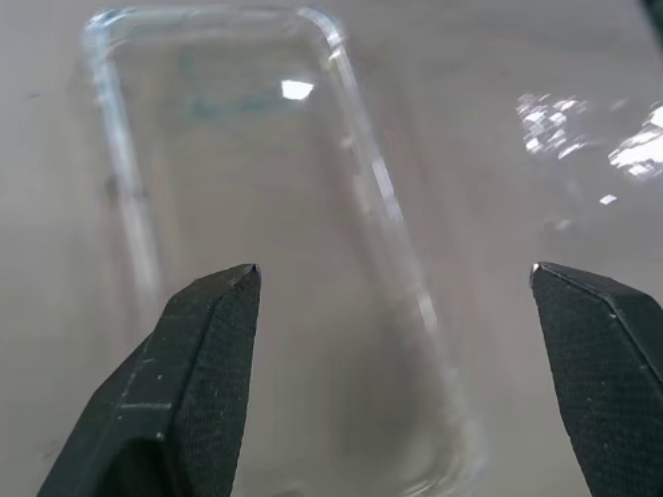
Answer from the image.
### Report the depth value at point column 46, row 28.
around 11.6 cm

### i need the depth for point column 111, row 180
around 10.8 cm

### am i right that point column 295, row 398 is further from camera than point column 189, row 473
yes

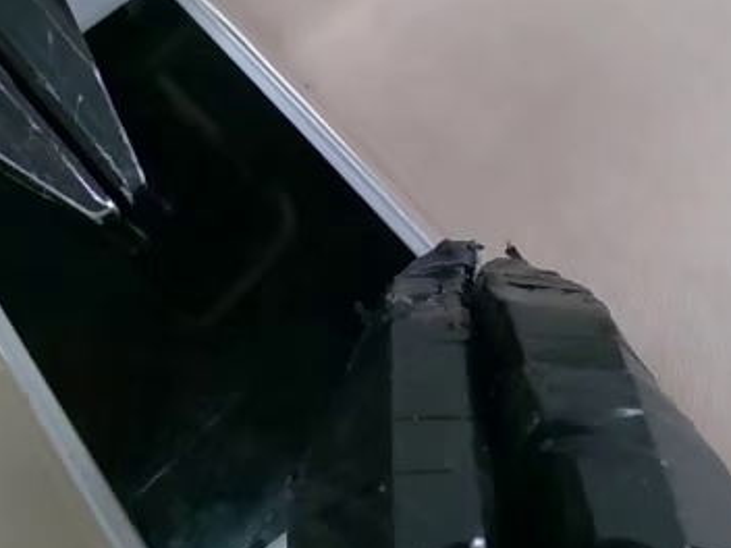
### Report the depth value at point column 684, row 355.
around 10.7 cm

### i need the depth for point column 252, row 55
around 12.8 cm

